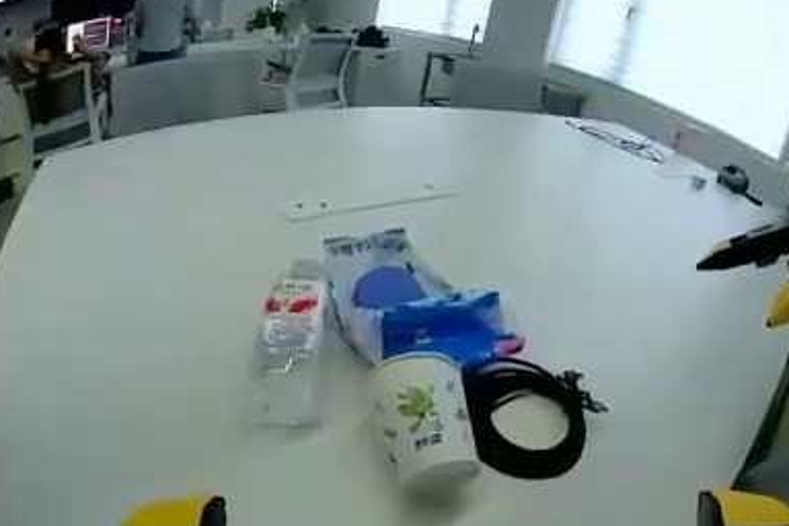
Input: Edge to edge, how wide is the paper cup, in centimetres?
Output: 6.1 centimetres
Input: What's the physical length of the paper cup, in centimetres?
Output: 9.6 centimetres
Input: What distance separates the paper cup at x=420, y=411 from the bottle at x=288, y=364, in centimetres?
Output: 9.9 centimetres
